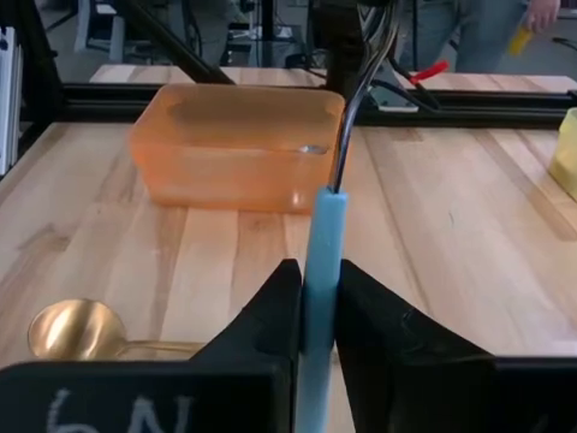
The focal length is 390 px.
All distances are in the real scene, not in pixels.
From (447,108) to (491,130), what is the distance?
0.063 meters

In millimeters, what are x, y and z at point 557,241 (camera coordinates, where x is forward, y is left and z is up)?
(342, -237, -22)

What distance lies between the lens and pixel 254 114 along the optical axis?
42.2 cm

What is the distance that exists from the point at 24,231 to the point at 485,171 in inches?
17.65

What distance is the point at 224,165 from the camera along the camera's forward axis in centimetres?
32.1

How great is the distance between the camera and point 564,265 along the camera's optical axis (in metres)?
0.320

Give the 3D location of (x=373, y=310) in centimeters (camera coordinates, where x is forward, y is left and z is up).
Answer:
(7.8, -1.7, -1.9)

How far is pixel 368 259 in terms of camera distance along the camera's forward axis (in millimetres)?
317

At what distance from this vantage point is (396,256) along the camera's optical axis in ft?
1.052

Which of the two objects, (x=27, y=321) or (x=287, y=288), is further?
(x=27, y=321)

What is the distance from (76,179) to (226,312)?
0.222 metres

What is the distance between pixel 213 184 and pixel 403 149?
23.3 cm

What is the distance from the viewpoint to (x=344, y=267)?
0.102 metres

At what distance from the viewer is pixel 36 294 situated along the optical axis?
0.275 meters

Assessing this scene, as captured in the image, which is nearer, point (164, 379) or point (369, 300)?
point (164, 379)

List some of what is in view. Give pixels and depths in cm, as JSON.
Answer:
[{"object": "gold spoon", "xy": [76, 327], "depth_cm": 23.0}, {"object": "light-blue handle", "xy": [320, 235], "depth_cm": 9.2}, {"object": "blue handle", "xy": [320, 260], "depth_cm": 9.1}]

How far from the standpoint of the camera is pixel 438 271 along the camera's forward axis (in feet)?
1.016

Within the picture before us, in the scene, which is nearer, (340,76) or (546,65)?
(340,76)
